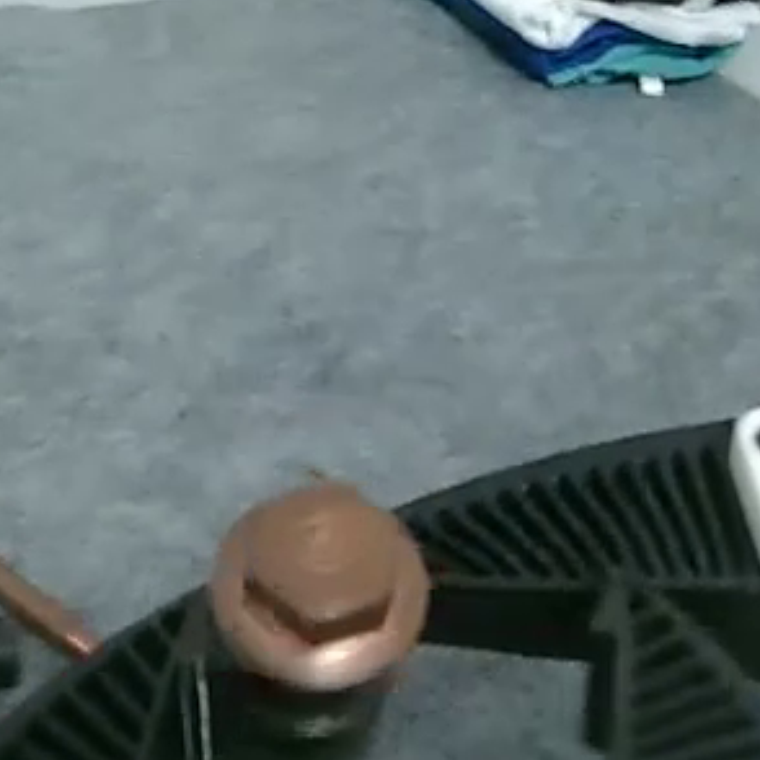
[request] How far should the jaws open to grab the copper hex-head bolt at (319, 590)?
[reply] 2.2 centimetres
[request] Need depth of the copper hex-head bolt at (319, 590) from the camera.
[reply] 11.5 centimetres
